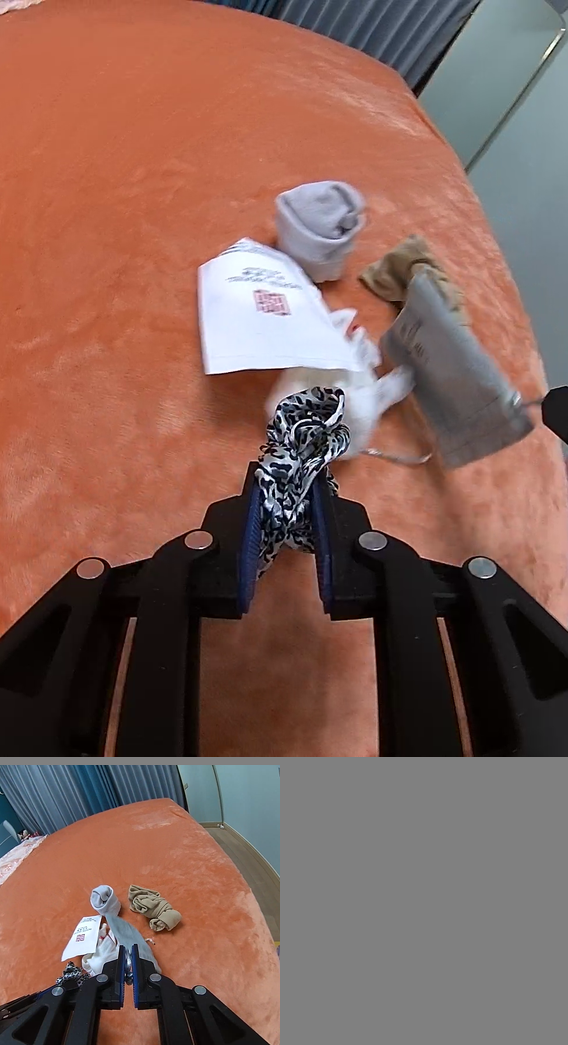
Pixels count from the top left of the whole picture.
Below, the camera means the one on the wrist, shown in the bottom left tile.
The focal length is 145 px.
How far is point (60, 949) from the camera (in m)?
0.279
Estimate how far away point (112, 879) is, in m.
0.370
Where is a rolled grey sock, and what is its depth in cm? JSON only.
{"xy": [104, 899], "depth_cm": 26.0}
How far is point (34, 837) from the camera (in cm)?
130.6
